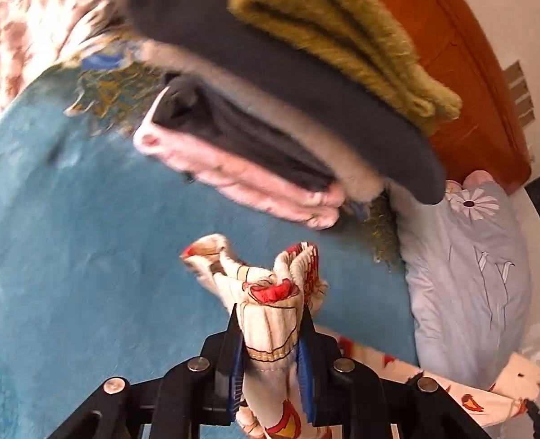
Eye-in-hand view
(1) What is the distance between the camera and the spot at <292, 167>? Don't use digits.
Solution: Thirty centimetres
(2) I want to know how far the spot at <218, 352> is from the camera. Don't use digits.
Solution: Eight centimetres
(3) Tell me which of the spot at <253, 217> and the blue blanket at <51, 264> is more distant from the lens.
Solution: The spot at <253, 217>
(4) Going by depth from the camera, is the spot at <153, 254> the nearer one relative to the spot at <463, 294>?
Solution: Yes
(5) quick q: the spot at <426, 146> under 40 centimetres from the cam?
Solution: Yes
